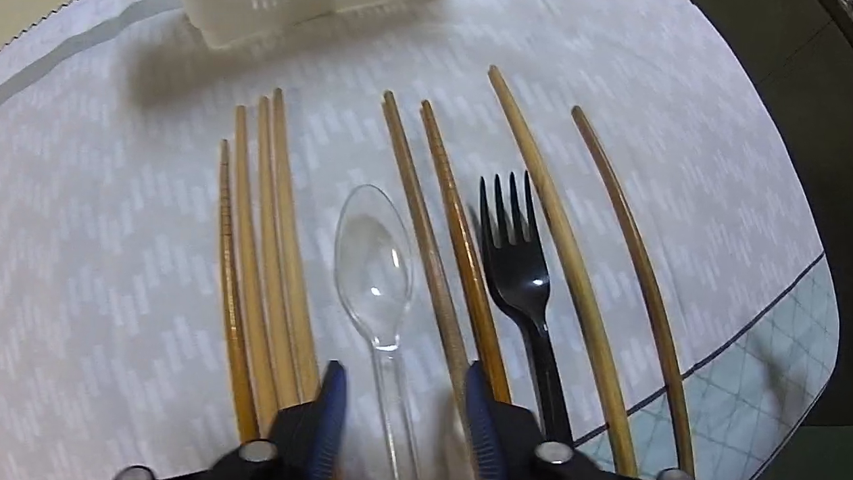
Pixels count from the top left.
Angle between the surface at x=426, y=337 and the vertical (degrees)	90
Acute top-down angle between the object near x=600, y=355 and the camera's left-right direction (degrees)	72
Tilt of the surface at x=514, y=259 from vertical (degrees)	89
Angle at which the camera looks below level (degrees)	71
